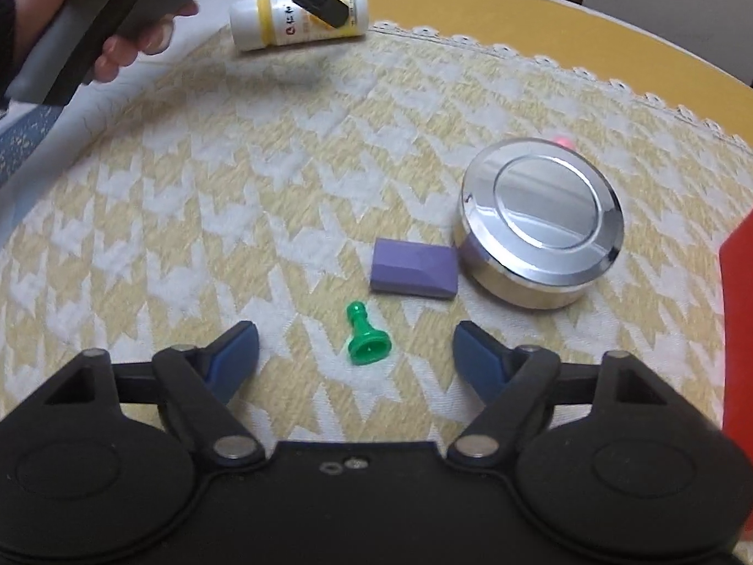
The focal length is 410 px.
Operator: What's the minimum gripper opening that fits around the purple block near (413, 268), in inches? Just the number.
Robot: 0.9
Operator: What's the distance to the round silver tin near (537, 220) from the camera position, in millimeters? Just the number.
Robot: 155
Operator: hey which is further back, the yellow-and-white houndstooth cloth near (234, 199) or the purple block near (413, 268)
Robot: yellow-and-white houndstooth cloth
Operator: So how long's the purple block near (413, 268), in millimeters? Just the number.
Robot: 37
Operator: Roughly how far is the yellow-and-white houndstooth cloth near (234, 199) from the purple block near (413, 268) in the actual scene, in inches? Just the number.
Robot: 4.1
